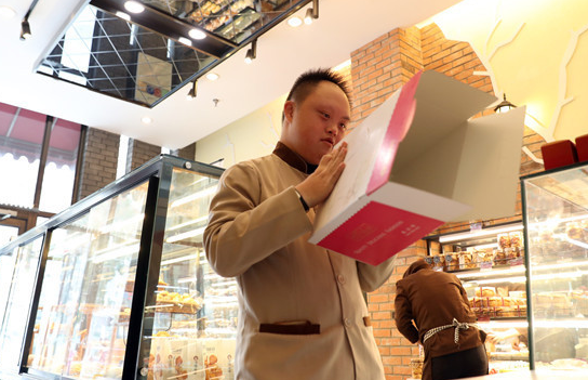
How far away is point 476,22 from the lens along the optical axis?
5.00 metres

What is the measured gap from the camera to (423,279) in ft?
10.7

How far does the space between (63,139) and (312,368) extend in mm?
8005

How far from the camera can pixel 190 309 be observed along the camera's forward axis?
8.33 ft

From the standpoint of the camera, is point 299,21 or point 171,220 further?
point 299,21

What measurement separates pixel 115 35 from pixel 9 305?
9.34 ft

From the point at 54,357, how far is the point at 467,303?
287cm

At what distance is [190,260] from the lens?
8.52 feet

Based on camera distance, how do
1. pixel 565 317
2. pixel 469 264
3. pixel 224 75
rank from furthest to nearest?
1. pixel 224 75
2. pixel 469 264
3. pixel 565 317

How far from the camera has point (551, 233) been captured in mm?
1391

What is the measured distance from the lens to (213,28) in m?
4.50

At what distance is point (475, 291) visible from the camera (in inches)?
174

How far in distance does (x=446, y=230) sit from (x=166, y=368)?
3305mm

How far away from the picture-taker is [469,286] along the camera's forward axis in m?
4.54

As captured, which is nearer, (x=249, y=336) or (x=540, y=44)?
(x=249, y=336)

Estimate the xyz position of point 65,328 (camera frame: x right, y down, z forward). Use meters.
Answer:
(-1.53, 0.93, 3.15)

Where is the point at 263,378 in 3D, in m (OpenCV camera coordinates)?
(-0.07, 0.42, 1.05)

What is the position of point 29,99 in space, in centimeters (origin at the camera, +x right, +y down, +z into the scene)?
(-397, -136, 714)

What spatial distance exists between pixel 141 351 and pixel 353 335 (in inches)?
54.1

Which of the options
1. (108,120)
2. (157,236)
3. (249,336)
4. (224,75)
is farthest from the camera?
(108,120)

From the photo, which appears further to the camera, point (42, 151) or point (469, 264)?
point (42, 151)

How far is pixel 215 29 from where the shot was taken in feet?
14.8

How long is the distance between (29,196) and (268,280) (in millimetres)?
7556
